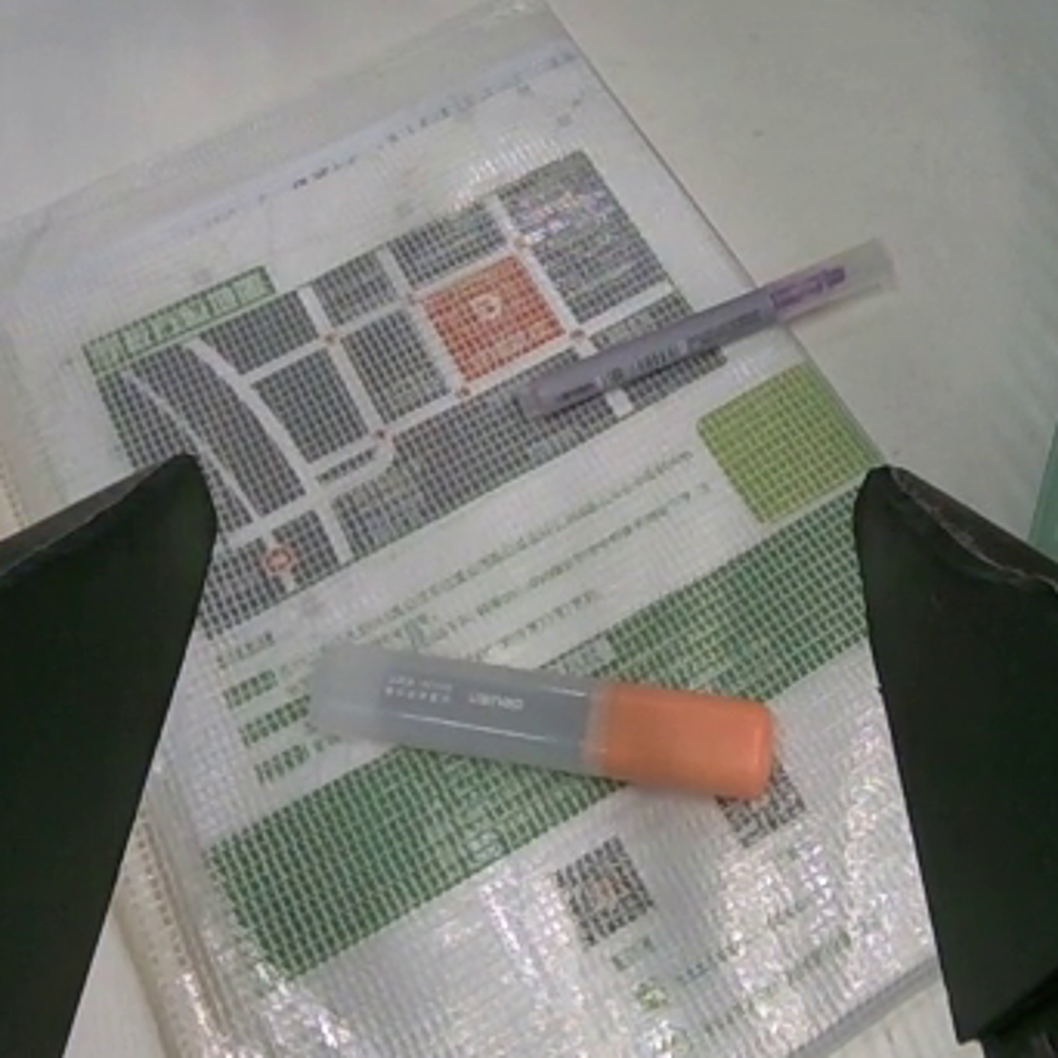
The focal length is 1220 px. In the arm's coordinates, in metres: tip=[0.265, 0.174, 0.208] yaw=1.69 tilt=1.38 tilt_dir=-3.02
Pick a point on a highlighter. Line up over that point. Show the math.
Highlighter: at (533, 716)
Where the gripper would land: (566, 758)
Error right in the picture ≈ -0.008 m
Error up in the picture ≈ 0.010 m
Picture right, in the arm's axes = (cos(yaw), sin(yaw)) = (cos(1.69), sin(1.69)) = (-0.119, 0.993)
Picture up, in the arm's axes = (-sin(yaw), cos(yaw)) = (-0.993, -0.119)
Move = error right · picture right + error up · picture up = -0.008 · (-0.119, 0.993) + 0.010 · (-0.993, -0.119) = (-0.009, -0.009) m
New position = tip + move = (0.265, 0.174) + (-0.009, -0.009) = (0.256, 0.165) m
Length of the move = √((-0.009)² + (-0.009)²) = 0.013 m
Lined up before the move (within 0.02 m)? 0.013 < 0.02, so yes
